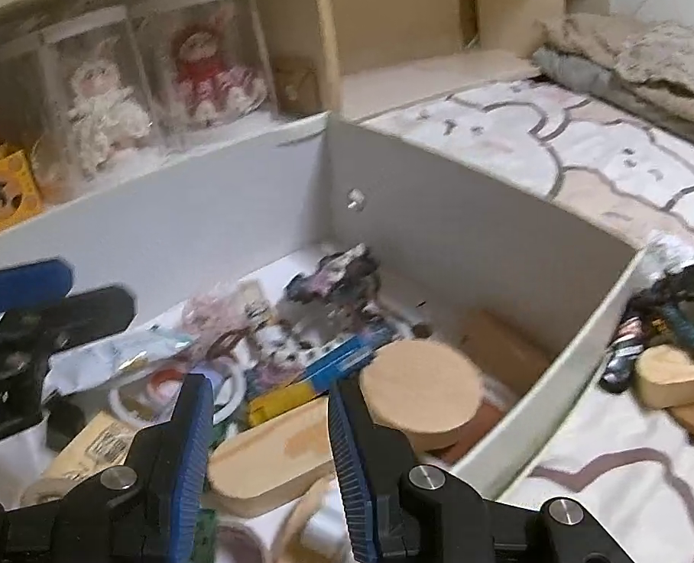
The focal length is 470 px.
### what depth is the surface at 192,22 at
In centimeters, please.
Roughly 55.3 centimeters.

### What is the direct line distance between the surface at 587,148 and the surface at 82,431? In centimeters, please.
Roughly 69.5 centimeters.

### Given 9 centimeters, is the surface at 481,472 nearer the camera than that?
No.

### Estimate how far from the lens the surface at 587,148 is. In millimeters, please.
Roughly 615 millimeters.

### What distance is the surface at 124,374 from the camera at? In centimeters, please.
Roughly 24.7 centimeters.

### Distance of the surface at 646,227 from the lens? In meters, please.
Roughly 0.469 meters.

